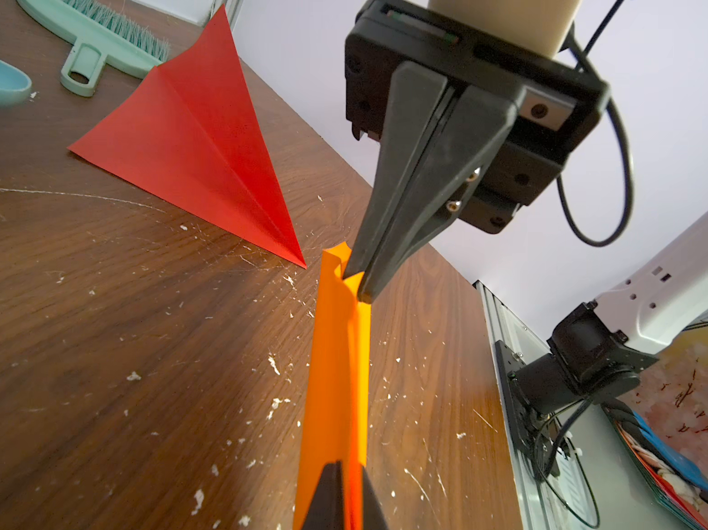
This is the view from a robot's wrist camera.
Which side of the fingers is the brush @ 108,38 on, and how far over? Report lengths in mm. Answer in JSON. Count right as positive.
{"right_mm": -228}
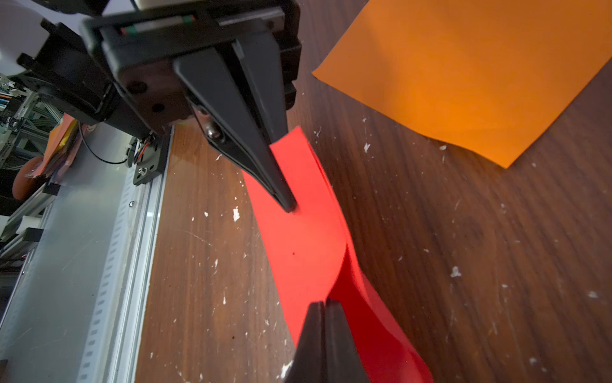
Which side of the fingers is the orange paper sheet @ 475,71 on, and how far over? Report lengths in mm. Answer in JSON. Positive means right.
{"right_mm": 109}
